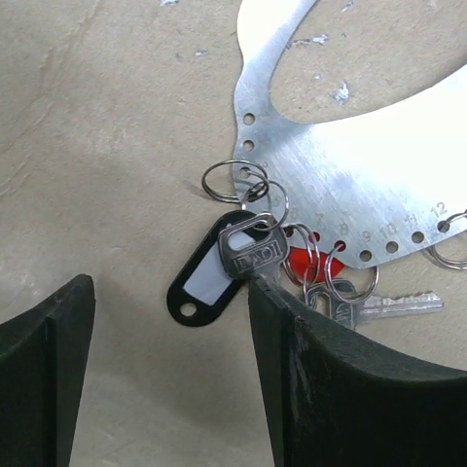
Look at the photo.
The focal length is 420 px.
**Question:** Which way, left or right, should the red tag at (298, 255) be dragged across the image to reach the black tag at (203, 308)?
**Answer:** Left.

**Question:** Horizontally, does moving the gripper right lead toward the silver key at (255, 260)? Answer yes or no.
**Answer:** Yes.

